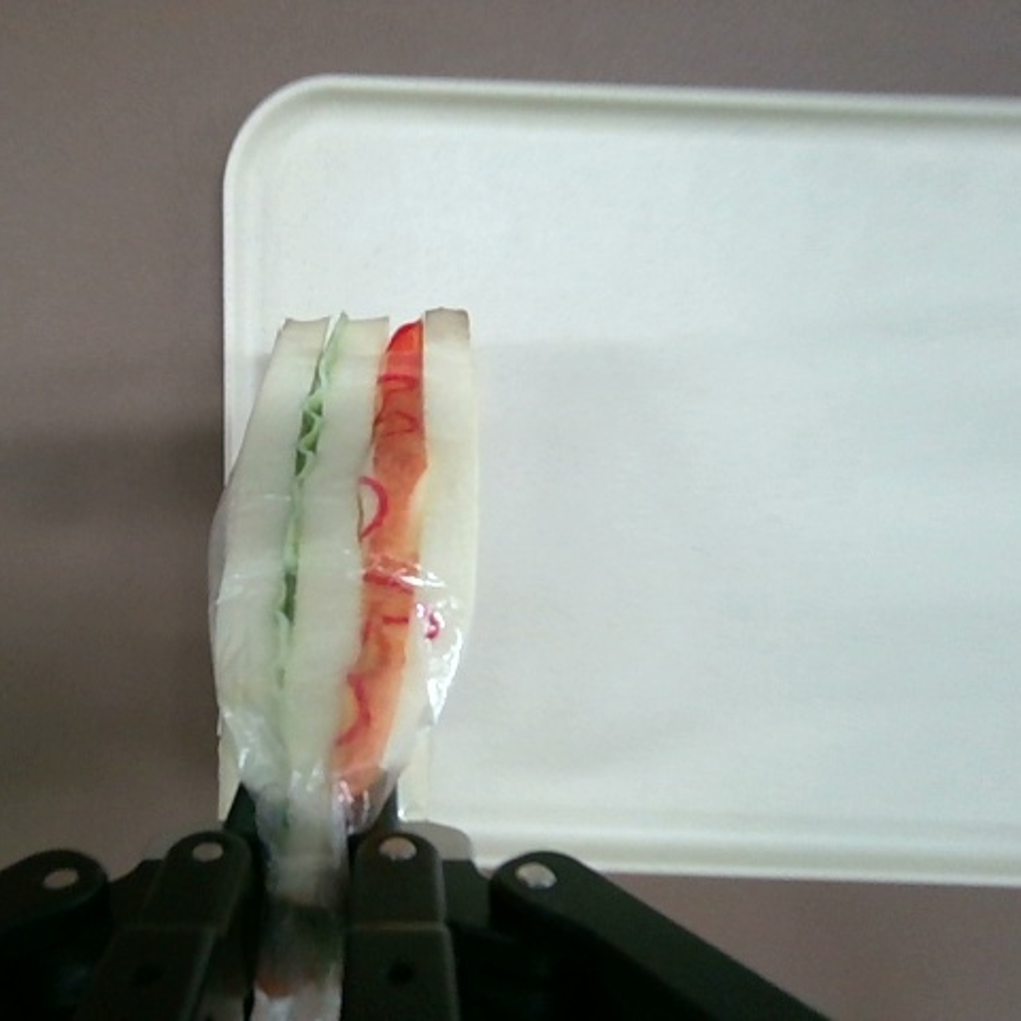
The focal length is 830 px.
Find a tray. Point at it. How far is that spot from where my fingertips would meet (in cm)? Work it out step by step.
Where the fingertips would meet: pixel (327, 785), depth ~ 16.3 cm
Tray: pixel (768, 643), depth ~ 29.8 cm
Ahead = object depth - fingertip depth = 29.8 - 16.3 = 13.5 cm
Right of the fingertips ~ 15.0 cm
Down from the fingertips ~ -0.8 cm
Distance = sqrt(ahead**2 + right**2 + down**2) = sqrt(13.5**2 + 15.0**2 + (-0.8)**2) = 20.2 cm
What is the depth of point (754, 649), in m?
0.299
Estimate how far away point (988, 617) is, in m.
0.296
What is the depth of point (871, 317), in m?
0.274
